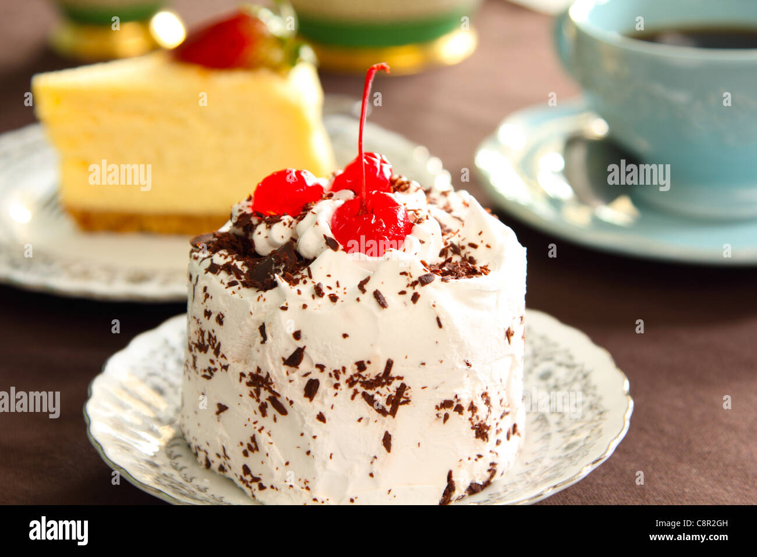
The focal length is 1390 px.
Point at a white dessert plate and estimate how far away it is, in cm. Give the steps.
Location: (530, 479)
Edges: (88, 423), (633, 408)
Span in the image = √((633 - 88)² + (423 - 408)²) = 545 px
Real span ≈ 14.8 cm
Depth = focal length × real span / span in the image = 1390 × 14.8 / 545 = 37.7 cm
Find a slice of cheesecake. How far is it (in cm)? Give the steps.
Location: (177, 135)
Edges: (57, 148), (320, 116)
Span in the image = √((320 - 57)² + (148 - 116)²) = 265 px
Real span ≈ 10.1 cm
Depth = focal length × real span / span in the image = 1390 × 10.1 / 265 = 53.0 cm
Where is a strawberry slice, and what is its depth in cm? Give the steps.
Location: (231, 44)
Edges: (173, 49), (279, 41)
Span in the image = √((279 - 173)² + (49 - 41)²) = 106 px
Real span ≈ 4.0 cm
Depth = focal length × real span / span in the image = 1390 × 4.0 / 106 = 52.5 cm
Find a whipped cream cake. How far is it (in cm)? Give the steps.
Location: (356, 340)
Edges: (186, 352), (522, 328)
Span in the image = √((522 - 186)² + (352 - 328)²) = 337 px
Real span ≈ 8.5 cm
Depth = focal length × real span / span in the image = 1390 × 8.5 / 337 = 35.1 cm
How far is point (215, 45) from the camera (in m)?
0.53
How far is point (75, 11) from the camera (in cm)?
64.8
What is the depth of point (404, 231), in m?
0.36
